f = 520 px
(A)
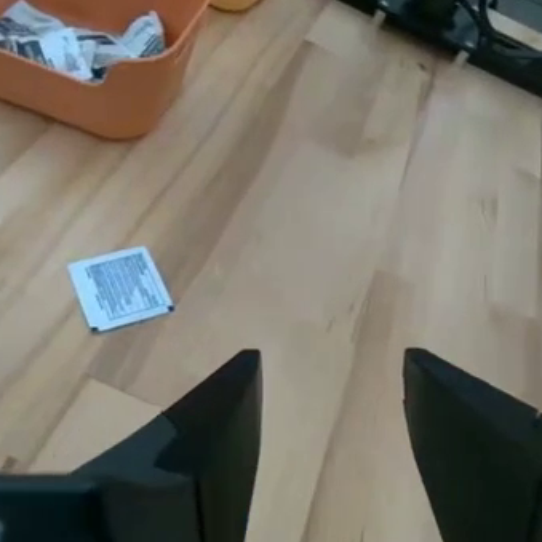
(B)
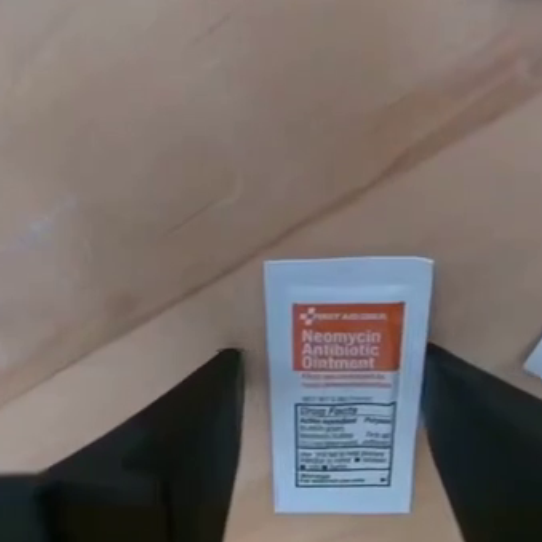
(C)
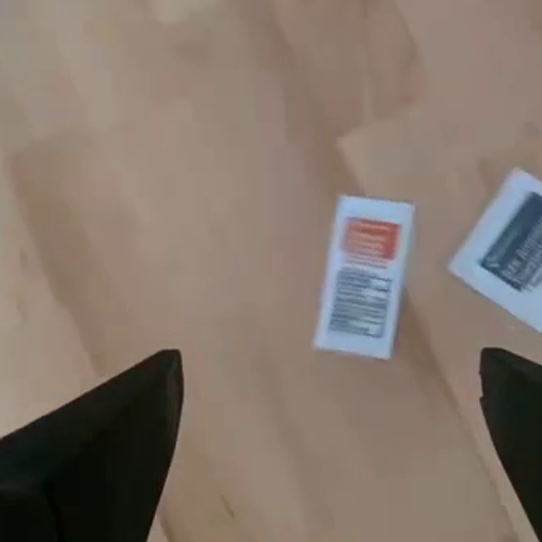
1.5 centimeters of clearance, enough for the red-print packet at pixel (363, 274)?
No.

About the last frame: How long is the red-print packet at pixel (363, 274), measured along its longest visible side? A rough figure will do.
7 centimeters.

